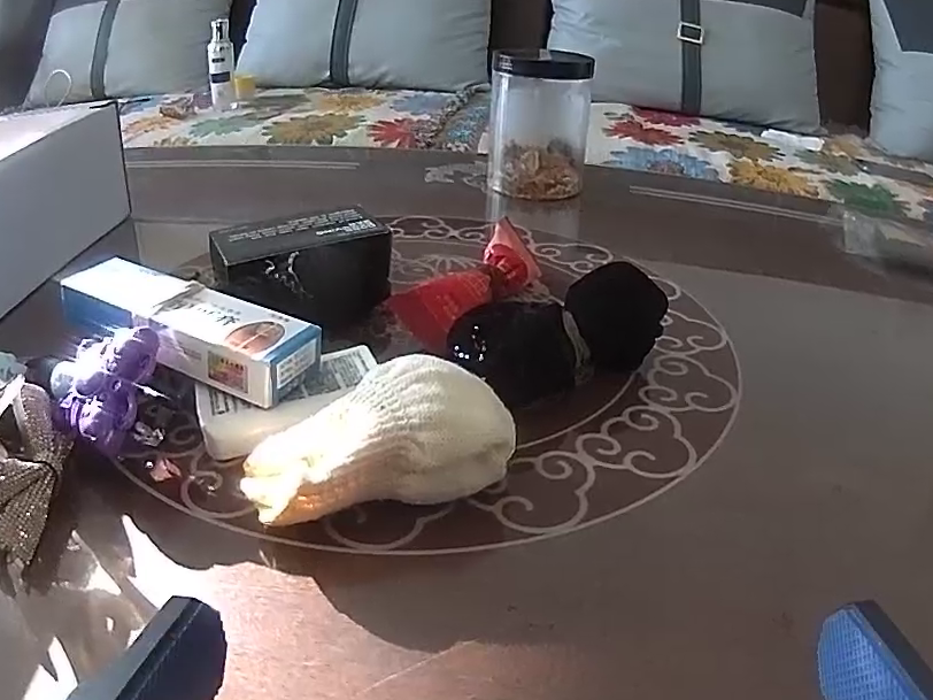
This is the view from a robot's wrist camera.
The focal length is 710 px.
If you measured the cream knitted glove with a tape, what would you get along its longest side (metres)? 0.100 m
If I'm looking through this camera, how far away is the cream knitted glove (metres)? 0.246 m
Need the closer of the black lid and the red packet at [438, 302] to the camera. the red packet
